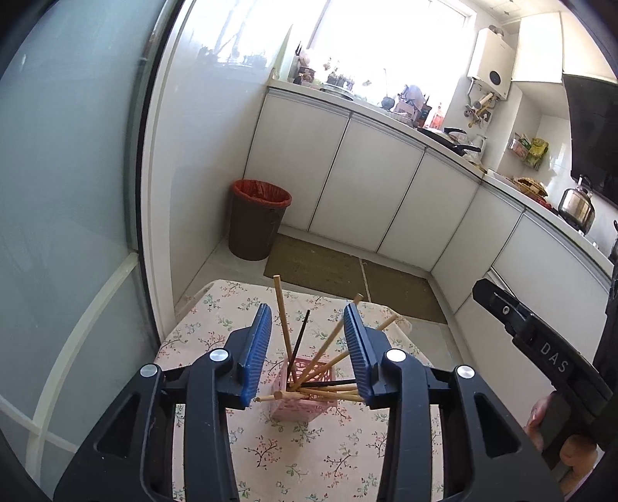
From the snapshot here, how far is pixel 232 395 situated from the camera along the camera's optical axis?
6.4 centimetres

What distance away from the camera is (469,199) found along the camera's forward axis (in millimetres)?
1096

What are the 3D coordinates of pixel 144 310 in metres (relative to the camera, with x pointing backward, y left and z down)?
(-0.306, 0.264, 0.093)

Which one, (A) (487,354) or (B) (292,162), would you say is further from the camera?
(B) (292,162)

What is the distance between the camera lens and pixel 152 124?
0.600 feet

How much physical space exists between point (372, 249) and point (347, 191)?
0.373m

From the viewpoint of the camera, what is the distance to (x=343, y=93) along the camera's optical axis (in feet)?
4.042

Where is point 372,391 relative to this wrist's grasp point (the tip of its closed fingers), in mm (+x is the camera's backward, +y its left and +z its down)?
(64, -21, 11)

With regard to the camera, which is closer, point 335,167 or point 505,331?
point 505,331

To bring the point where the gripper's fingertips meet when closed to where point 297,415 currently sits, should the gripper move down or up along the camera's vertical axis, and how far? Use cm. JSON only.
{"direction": "down", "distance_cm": 20.9}

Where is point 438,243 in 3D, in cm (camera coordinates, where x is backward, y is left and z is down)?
(-125.8, -75.8, -5.3)

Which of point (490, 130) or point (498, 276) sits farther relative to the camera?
point (490, 130)

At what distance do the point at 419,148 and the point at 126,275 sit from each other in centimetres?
120.2

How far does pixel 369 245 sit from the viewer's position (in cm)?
130.3

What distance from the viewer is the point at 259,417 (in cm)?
30.7

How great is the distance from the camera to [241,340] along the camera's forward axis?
0.091m

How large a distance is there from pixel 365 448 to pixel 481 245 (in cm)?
108.3

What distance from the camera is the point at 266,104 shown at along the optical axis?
3.059 ft

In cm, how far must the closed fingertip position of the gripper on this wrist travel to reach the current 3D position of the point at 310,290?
89.9

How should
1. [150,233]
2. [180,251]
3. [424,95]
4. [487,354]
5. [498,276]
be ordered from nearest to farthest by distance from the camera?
[150,233] → [180,251] → [487,354] → [498,276] → [424,95]

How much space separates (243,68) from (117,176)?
0.628 meters

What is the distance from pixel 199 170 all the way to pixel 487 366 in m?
1.296

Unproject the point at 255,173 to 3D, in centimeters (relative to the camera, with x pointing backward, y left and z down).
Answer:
(-111.9, 26.9, -39.0)

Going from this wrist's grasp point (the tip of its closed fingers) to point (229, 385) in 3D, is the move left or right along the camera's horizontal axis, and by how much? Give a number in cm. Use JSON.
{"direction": "left", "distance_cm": 2.7}

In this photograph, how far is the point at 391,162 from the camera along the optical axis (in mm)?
1045

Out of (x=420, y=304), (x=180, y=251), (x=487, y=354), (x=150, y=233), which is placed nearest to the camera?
(x=150, y=233)

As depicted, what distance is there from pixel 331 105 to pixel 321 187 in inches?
16.05
